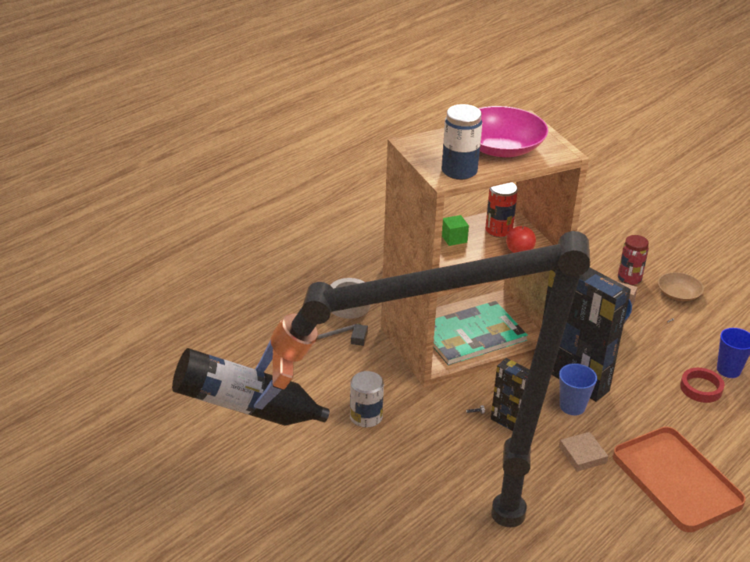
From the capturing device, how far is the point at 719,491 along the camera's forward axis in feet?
7.454

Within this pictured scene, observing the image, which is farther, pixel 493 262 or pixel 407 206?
pixel 407 206

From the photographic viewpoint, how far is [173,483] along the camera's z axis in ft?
7.400

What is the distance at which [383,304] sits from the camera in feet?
8.655

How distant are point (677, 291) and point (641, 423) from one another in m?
0.535

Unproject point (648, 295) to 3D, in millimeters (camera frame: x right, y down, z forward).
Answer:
(720, 38, 2828)

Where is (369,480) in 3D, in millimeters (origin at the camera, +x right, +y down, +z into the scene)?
(-11, 424, 2277)

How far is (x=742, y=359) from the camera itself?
2.526 meters

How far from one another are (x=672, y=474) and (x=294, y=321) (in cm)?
92.3

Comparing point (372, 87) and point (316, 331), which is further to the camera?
point (372, 87)

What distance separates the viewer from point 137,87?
3.727 m

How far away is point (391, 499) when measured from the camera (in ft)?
7.336

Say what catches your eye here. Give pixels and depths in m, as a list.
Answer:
- book (475,332): 2.630 m
- box (583,451): 2.329 m

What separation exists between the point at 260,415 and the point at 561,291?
2.106 feet

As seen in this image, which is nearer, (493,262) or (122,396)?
(493,262)

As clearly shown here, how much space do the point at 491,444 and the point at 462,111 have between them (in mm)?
736

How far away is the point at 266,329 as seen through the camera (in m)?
2.676

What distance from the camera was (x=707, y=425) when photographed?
243.8 centimetres
